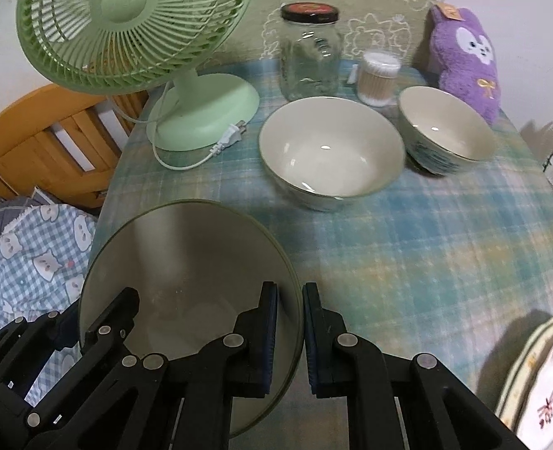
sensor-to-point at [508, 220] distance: 9.1 in
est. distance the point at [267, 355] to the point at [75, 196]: 33.4 in
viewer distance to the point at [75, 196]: 24.6 in
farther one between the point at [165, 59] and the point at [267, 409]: the point at [165, 59]
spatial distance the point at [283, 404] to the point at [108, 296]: 6.1 in
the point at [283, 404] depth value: 6.8 in
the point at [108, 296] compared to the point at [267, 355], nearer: the point at [267, 355]
